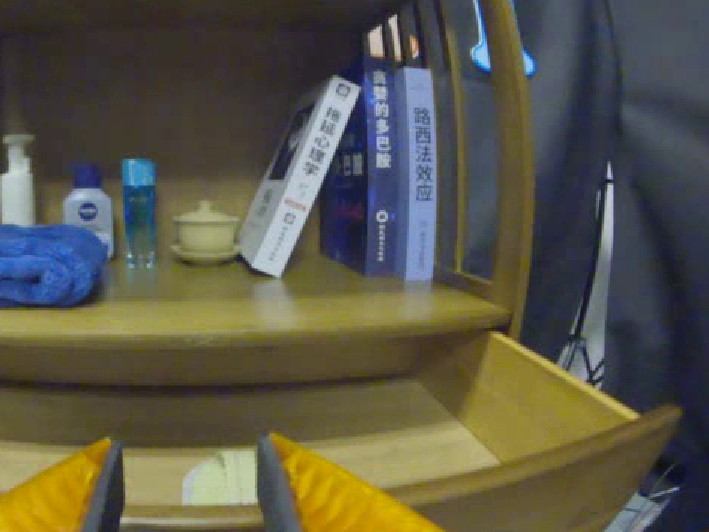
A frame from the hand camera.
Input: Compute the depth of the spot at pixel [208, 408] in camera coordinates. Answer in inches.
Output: About 16.7in from the camera.
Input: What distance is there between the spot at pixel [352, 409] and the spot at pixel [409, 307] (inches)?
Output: ~5.0in
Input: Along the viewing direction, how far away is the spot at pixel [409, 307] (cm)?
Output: Maybe 42.1cm.
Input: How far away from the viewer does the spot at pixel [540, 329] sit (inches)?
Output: The spot at pixel [540, 329] sits about 43.1in away.
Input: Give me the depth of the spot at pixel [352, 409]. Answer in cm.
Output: Approximately 45.3cm.
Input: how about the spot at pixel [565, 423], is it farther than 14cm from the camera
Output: yes
